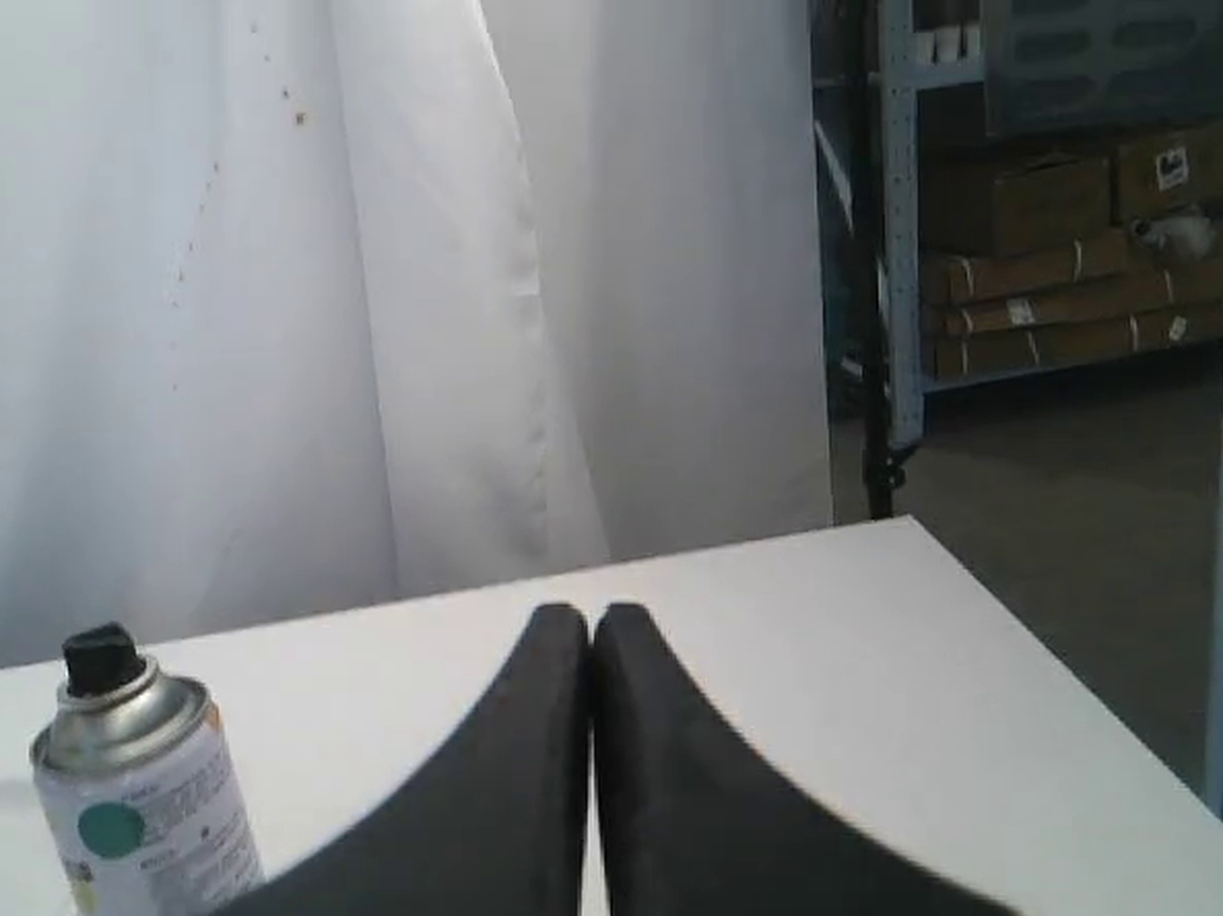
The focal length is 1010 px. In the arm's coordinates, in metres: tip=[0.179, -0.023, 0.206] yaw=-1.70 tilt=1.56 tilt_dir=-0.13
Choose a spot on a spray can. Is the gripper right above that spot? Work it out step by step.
Spray can: pixel (135, 830)
Going straight down, the gripper lands: below the image
Error right in the image ≈ -0.161 m
Error up in the image ≈ 0.171 m
Image right, in the arm's axes = (cos(yaw), sin(yaw)) = (cos(-1.70), sin(-1.70)) = (-0.129, -0.992)
Image up, in the arm's axes = (-sin(yaw), cos(yaw)) = (0.992, -0.129)
Move = error right × image right + error up × image up = -0.161 × (-0.129, -0.992) + 0.171 × (0.992, -0.129) = (0.190, 0.138) m
New position = tip + move = (0.179, -0.023) + (0.190, 0.138) = (0.369, 0.115) m
Distance to move = √(0.190² + 0.138²) = 0.235 m
Lined up (within 0.02 m)? 0.235 ≥ 0.02, so no
